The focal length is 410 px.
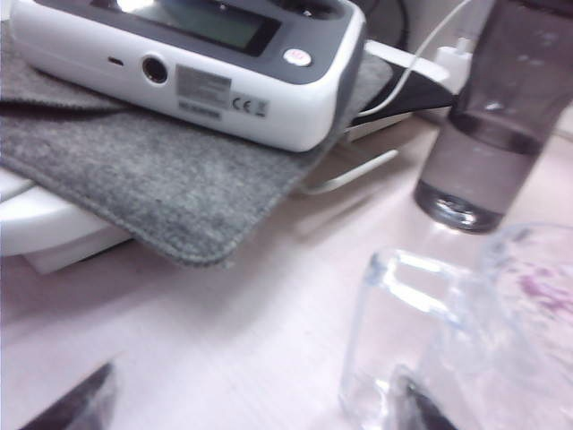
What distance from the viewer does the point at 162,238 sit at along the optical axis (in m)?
0.153

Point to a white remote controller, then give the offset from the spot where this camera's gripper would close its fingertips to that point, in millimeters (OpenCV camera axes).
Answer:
(206, 63), offset (-30, -107, 89)

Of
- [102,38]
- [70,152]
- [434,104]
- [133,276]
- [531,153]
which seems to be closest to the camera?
[70,152]

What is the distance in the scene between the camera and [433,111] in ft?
1.517

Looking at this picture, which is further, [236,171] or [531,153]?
[531,153]

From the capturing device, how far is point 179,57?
0.184 metres

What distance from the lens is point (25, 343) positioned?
17.5 cm

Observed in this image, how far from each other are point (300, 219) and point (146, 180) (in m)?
0.133

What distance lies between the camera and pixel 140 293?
0.206m

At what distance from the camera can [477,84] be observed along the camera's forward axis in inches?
10.29

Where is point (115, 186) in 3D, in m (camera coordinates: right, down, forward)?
(-0.069, -0.012, 0.159)

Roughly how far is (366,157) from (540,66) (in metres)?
0.151

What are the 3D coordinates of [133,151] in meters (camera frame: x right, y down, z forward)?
(-0.069, -0.028, 0.176)

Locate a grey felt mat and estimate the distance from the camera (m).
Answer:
[152,170], 0.169 m

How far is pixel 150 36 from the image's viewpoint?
18.8 centimetres

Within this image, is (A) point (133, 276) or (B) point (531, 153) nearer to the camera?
(A) point (133, 276)

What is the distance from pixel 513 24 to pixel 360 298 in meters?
0.179

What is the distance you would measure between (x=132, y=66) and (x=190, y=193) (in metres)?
0.073

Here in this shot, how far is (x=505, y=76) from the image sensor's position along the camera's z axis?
248mm
